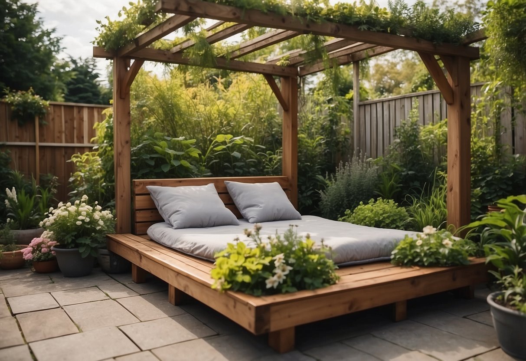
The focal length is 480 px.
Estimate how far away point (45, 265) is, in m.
4.625
